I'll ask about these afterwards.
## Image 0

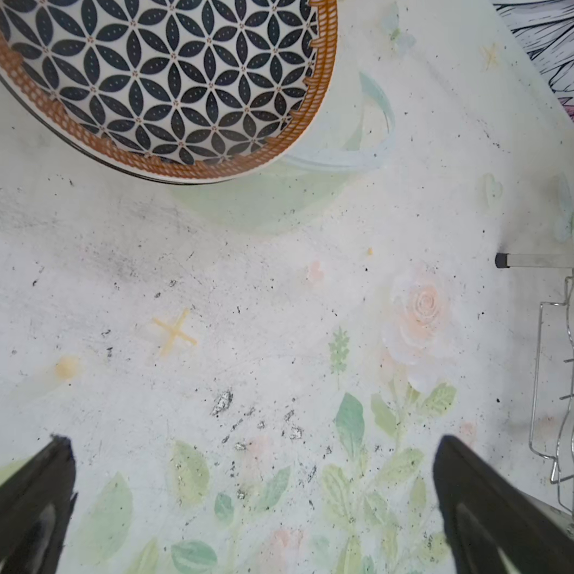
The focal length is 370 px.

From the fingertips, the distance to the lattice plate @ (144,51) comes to 20.4 cm.
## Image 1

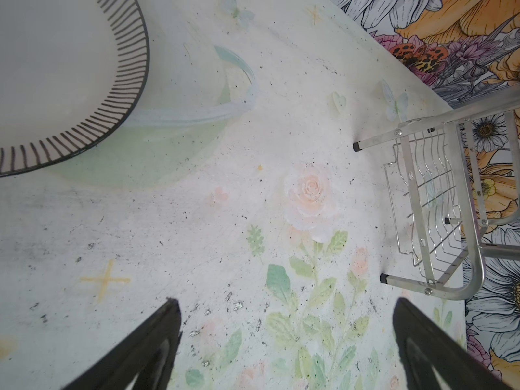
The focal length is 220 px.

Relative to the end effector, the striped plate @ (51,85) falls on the left.
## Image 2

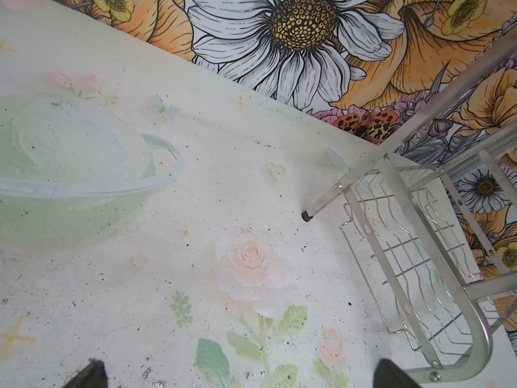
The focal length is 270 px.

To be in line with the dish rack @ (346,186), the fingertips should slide 14.0 cm to the right.
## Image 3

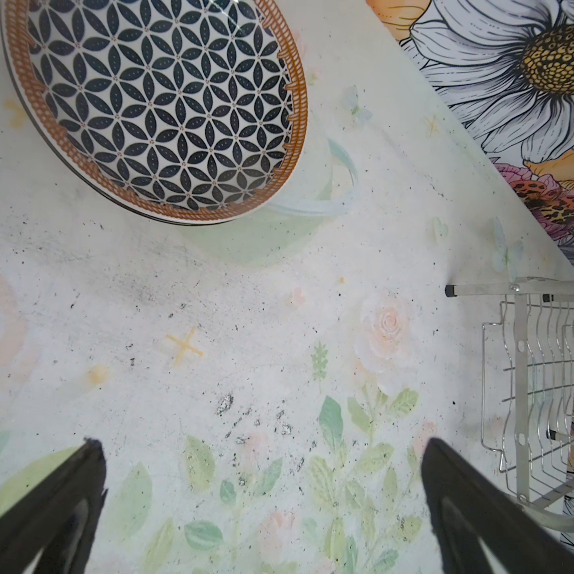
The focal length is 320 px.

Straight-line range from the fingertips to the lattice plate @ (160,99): 23.8 cm.
